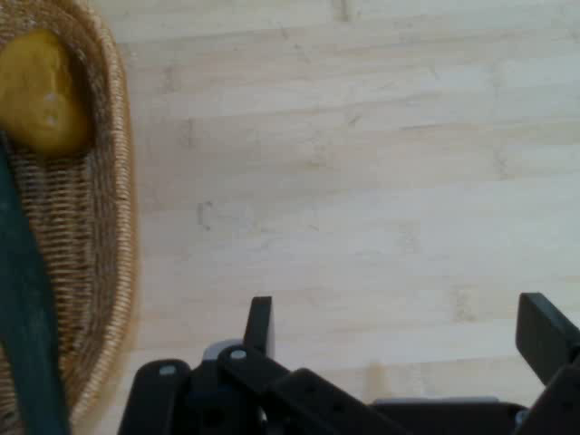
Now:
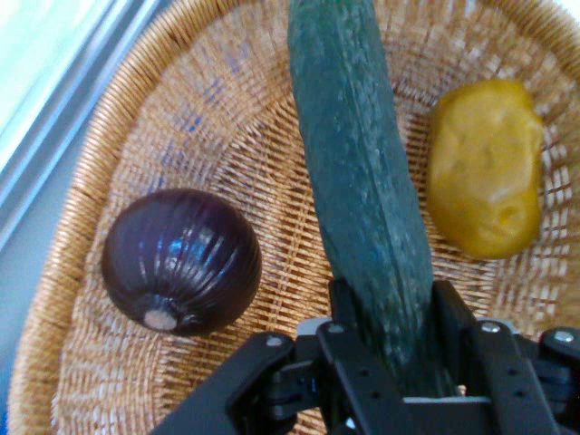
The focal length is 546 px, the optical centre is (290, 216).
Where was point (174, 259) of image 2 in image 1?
out of view
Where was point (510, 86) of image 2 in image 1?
[39, 31]
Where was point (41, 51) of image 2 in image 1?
out of view
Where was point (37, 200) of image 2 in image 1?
out of view
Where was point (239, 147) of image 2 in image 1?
out of view
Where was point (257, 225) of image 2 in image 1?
out of view
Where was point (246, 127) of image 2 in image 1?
out of view
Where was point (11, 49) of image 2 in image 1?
out of view
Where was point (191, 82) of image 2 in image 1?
out of view
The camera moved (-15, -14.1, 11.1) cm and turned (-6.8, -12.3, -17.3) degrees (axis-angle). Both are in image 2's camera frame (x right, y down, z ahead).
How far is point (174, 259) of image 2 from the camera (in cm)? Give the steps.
Same point in image 1: out of view, so can't triangulate
Depth by eye ≈ 25.1 cm
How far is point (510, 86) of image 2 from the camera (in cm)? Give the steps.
Same point in image 1: (39, 31)
Lens distortion: small
Corrected for the turn = (39, 31) rotated by (6.8, 12.3, 17.3) degrees = (233, -80)
Disparity in x = 233 − 510 = -277 px
Pixels from centre = 233 − 290 = -57 px
Depth = (focal length × move right − pixels from centre × move ahead) / disparity = (546 × (-15) − (-57) × 11.1) / (-277) = (-8190 − (-632.7)) / (-277) = -7557.3 / (-277) = 27.3 cm
